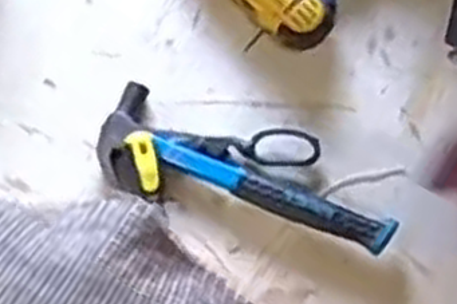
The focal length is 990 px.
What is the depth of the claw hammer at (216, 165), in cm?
85.9
